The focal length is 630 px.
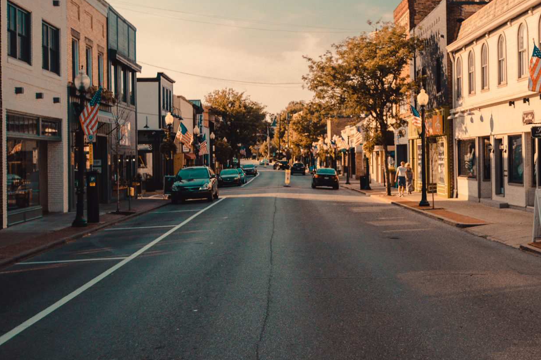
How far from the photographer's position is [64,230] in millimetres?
18001

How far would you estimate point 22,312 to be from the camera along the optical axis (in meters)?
8.35

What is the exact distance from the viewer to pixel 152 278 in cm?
1023

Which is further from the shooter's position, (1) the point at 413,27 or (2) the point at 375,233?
(1) the point at 413,27

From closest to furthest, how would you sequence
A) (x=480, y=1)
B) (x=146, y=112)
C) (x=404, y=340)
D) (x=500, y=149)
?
1. (x=404, y=340)
2. (x=500, y=149)
3. (x=480, y=1)
4. (x=146, y=112)

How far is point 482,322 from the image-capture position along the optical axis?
697cm

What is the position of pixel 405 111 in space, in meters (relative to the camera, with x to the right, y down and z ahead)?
(8.40, -4.24, 38.37)

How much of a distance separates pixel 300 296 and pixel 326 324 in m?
1.47

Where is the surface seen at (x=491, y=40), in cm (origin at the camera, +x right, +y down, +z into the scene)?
(871, -554, 2399)

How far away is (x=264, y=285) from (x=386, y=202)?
19672 millimetres

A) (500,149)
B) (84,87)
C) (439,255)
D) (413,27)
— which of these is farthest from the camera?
(413,27)

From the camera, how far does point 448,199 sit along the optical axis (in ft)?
94.2

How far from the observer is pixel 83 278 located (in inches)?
417

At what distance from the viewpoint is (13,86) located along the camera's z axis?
771 inches

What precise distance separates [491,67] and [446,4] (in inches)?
247

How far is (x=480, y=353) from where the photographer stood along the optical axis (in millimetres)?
5872

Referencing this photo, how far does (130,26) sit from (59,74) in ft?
40.9

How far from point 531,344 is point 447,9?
25.3m

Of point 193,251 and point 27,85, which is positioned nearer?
point 193,251

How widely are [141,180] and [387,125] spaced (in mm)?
14997

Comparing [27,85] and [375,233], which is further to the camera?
[27,85]

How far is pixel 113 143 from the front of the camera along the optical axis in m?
30.1

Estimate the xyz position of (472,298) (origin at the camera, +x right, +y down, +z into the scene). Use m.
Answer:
(2.69, 1.58, 8.23)
